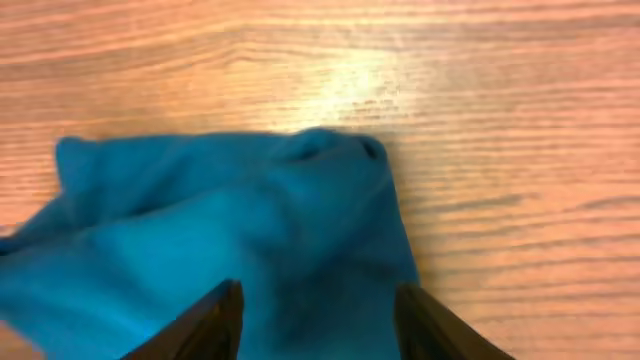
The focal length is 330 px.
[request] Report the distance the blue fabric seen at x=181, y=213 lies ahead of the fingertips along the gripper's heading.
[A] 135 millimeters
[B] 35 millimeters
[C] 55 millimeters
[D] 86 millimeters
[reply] [C]
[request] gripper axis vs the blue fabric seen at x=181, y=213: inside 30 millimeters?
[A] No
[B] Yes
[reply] [A]
